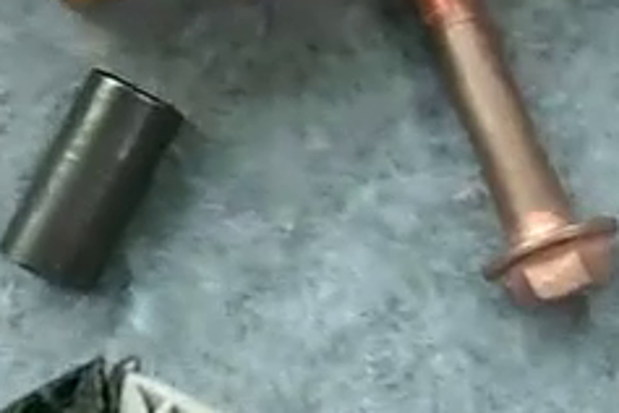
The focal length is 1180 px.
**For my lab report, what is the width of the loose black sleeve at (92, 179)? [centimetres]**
I'd put it at 1.8 centimetres.

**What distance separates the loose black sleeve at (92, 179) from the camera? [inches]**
It's 7.5 inches away.

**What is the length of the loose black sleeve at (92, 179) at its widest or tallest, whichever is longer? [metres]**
I'd put the loose black sleeve at (92, 179) at 0.034 metres.

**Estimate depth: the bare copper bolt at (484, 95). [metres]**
The bare copper bolt at (484, 95) sits about 0.180 metres away.

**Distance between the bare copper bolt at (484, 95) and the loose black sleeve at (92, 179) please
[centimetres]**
Just about 6.3 centimetres.

